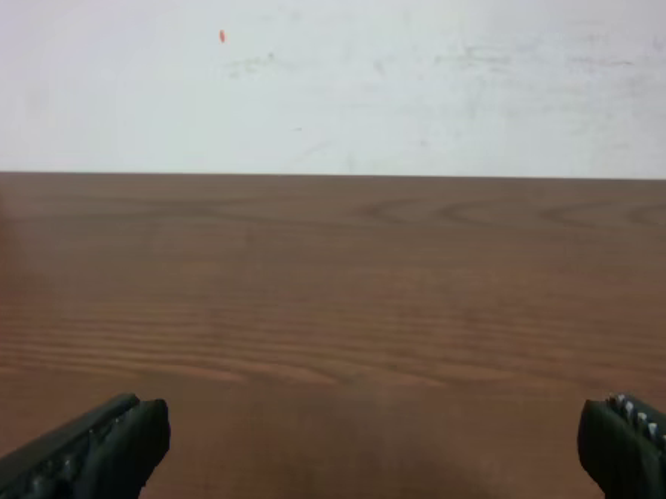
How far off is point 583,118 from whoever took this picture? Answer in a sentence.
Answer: The camera is 55 centimetres from point 583,118.
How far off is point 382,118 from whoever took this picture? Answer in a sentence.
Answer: The camera is 58 centimetres from point 382,118.
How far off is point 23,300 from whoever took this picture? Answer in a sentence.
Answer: The camera is 43 centimetres from point 23,300.
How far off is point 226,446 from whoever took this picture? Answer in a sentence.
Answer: The camera is 29 centimetres from point 226,446.
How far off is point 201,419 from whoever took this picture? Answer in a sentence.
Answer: The camera is 31 centimetres from point 201,419.
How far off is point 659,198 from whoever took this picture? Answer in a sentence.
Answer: The camera is 53 centimetres from point 659,198.
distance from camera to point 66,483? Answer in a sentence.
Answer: It's about 8 centimetres away.
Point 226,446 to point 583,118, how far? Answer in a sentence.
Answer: It's about 52 centimetres.
